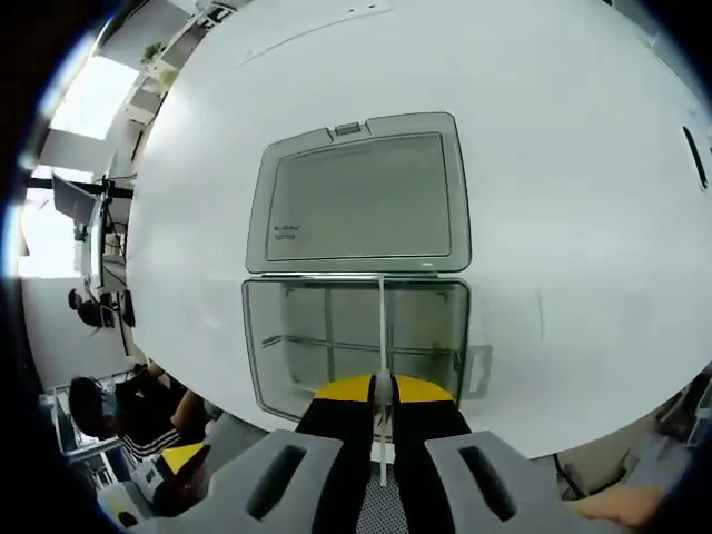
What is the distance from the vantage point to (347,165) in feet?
0.556

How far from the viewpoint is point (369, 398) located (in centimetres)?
8.1

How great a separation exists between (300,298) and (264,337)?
0.048 meters

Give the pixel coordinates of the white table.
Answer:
(579, 167)

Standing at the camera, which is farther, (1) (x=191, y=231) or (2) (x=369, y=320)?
(1) (x=191, y=231)

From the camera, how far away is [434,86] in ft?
0.545

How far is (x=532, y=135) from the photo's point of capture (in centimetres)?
14.5

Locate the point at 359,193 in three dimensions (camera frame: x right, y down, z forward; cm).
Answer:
(-1.1, -5.8, 16.7)

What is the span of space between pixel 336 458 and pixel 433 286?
139 millimetres

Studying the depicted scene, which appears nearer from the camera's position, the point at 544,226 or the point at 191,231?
the point at 544,226

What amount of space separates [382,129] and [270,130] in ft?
0.478

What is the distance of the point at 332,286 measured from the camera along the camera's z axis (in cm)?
19.1

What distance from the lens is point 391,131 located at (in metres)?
0.156

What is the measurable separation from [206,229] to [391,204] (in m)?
0.240

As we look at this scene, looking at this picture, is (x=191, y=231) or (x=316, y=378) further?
(x=191, y=231)

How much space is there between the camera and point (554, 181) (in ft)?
0.467

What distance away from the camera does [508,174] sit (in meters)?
0.154

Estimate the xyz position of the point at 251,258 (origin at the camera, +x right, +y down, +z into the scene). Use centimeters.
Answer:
(-9.8, -1.0, 16.9)

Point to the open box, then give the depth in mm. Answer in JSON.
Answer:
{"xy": [356, 335], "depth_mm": 186}
